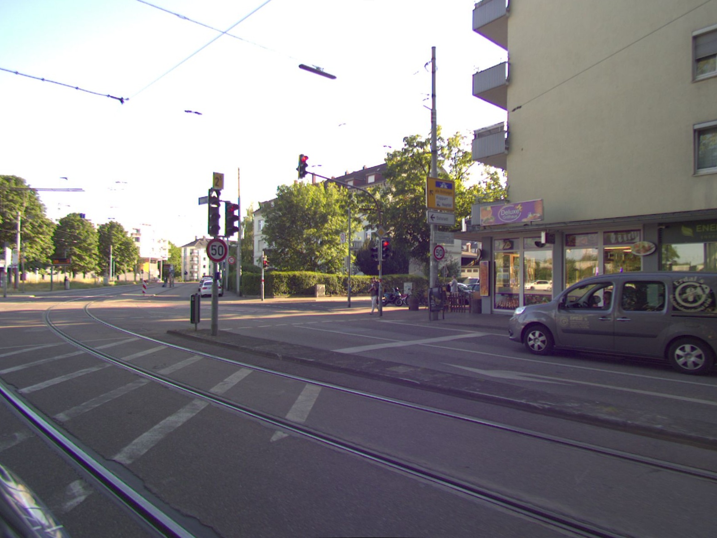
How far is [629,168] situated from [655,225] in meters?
2.00

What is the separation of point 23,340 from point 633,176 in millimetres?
17523

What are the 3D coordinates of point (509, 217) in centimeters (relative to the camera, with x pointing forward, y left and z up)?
(1606, -548, 183)

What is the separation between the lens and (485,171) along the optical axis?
3703 centimetres

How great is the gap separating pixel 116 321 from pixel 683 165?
18.7m

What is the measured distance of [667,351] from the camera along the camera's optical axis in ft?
25.6

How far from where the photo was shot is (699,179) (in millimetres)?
12781

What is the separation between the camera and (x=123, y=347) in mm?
9543

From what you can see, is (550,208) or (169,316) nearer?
(550,208)

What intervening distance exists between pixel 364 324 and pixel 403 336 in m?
3.09

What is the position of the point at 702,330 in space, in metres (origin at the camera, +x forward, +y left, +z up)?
(7.29, -5.74, -0.99)

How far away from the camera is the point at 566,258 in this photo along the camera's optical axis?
52.4 feet

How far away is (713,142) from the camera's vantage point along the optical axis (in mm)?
12884

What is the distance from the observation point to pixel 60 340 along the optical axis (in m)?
10.5

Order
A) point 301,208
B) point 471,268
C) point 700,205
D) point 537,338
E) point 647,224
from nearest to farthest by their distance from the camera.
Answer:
point 537,338 → point 700,205 → point 647,224 → point 301,208 → point 471,268

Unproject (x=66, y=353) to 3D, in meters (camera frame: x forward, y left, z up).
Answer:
(8.66, 5.54, -1.57)

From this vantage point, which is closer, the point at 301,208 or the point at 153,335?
the point at 153,335

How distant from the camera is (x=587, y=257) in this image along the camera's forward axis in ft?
70.4

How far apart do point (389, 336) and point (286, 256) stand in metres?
29.4

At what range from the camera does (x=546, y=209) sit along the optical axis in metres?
15.7

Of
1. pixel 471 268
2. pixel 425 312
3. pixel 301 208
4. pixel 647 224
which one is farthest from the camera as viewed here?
pixel 471 268

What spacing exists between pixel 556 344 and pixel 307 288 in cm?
2835
